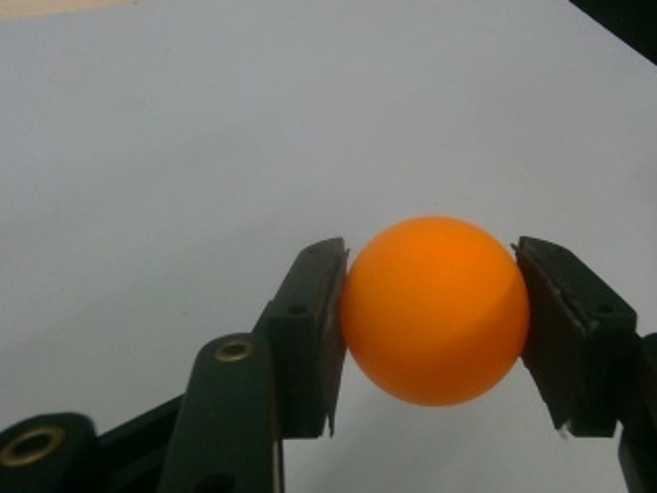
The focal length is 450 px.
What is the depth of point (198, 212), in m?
0.206
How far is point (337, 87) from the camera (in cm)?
28.3
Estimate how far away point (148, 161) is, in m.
0.213
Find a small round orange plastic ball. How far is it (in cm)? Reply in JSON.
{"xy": [434, 309], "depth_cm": 6.9}
